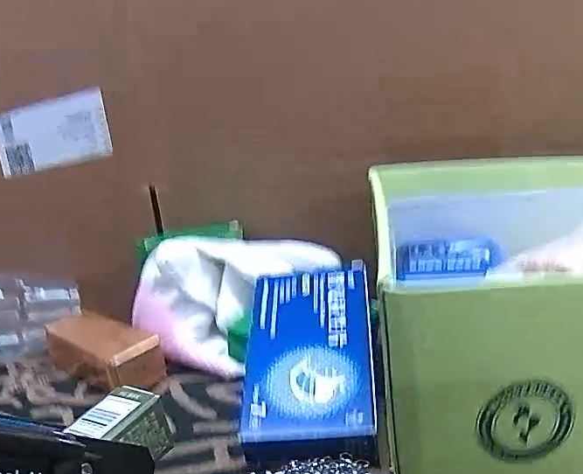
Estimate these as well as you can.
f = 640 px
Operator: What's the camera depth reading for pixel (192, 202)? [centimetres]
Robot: 39.3cm
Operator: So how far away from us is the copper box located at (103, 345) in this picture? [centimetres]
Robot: 33.3cm
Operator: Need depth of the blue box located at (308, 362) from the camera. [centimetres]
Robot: 27.8cm
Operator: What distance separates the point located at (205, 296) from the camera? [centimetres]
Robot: 34.7cm
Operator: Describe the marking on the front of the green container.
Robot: It has a dark round emblem with lettering around its edge and a small design in the middle.
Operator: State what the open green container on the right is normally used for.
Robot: It is normally used for holding or storing items.
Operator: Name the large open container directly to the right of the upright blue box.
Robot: A light green box
